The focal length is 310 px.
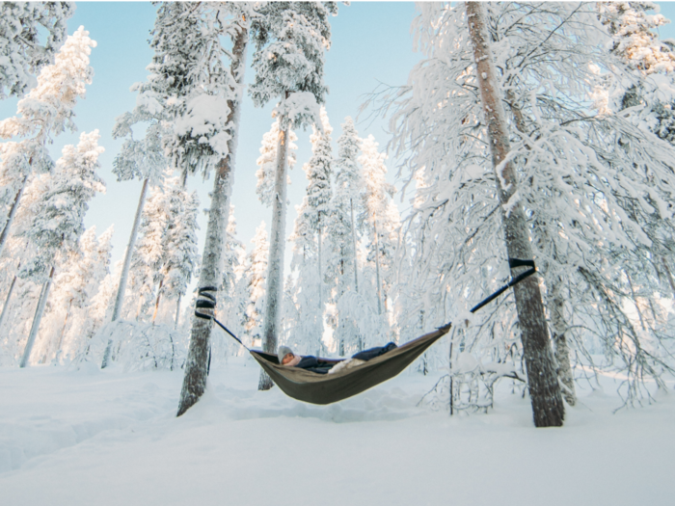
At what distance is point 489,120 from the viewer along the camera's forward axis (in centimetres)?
319

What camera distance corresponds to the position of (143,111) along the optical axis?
992 centimetres

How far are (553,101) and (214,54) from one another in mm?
4840

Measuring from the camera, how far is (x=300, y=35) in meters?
7.36

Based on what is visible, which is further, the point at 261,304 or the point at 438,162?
the point at 261,304

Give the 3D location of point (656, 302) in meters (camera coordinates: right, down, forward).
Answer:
(4.46, 0.69, 4.34)

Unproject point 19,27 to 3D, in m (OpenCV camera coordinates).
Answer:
(-2.46, -1.75, 2.41)

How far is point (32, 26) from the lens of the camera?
326 cm

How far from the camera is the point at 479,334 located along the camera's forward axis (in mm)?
3555

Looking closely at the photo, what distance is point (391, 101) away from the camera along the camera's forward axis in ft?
13.0

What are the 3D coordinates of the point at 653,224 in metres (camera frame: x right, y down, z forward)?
(3.29, -0.30, 3.23)

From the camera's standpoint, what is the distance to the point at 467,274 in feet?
11.3

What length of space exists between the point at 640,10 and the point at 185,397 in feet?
43.7

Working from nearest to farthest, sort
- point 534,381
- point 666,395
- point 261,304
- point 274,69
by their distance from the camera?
point 534,381, point 666,395, point 274,69, point 261,304

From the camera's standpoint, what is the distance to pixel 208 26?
4.63 m

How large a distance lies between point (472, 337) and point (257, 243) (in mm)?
17996

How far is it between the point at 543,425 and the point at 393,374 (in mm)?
1336

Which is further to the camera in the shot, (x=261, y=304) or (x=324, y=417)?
(x=261, y=304)

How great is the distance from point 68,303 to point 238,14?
73.3 feet

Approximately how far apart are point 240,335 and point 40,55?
17274 millimetres

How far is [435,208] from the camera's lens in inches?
134

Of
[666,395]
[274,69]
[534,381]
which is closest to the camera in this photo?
[534,381]

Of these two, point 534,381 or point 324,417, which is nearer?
point 534,381
